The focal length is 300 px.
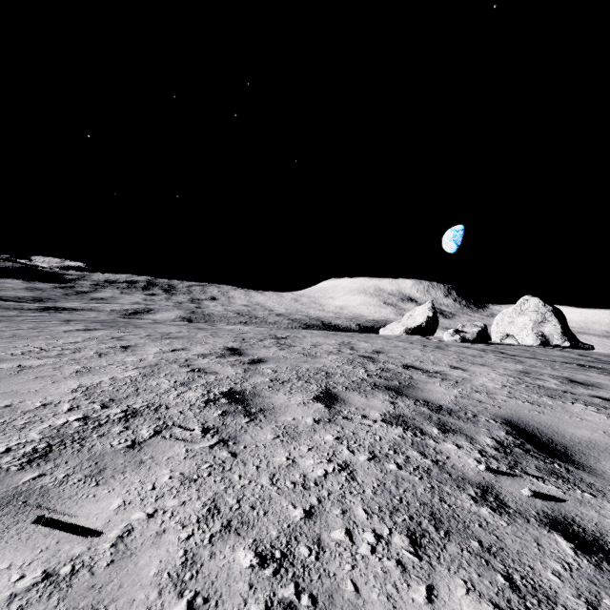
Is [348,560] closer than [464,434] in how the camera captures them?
Yes

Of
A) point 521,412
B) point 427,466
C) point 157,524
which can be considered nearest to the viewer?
point 157,524

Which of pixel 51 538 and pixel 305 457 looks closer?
pixel 51 538

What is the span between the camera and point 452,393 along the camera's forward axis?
4.20 meters

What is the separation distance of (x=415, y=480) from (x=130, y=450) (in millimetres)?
1865

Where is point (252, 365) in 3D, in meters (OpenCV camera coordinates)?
(-0.88, 1.01, 5.07)

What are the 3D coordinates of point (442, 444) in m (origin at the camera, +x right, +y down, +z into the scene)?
(1.10, 1.12, 2.44)

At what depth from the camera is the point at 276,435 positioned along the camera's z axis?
2.40 m

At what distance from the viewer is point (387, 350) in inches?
356

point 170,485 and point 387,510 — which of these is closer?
point 387,510

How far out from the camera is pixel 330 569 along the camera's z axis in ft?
4.00

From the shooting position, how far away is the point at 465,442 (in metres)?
2.52

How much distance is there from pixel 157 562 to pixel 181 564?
96 mm

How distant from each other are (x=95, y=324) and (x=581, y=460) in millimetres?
13357

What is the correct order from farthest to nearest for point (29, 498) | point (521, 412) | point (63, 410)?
point (521, 412) → point (63, 410) → point (29, 498)

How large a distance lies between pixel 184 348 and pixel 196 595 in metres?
6.00

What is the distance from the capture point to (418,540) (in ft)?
4.56

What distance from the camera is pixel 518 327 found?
103 ft

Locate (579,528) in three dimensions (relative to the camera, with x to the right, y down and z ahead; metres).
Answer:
(1.38, 1.12, 1.53)

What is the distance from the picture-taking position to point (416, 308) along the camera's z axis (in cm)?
4028

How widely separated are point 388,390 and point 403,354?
4.48 meters

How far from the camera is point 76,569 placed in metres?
1.16

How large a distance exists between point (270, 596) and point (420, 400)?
3.02 metres
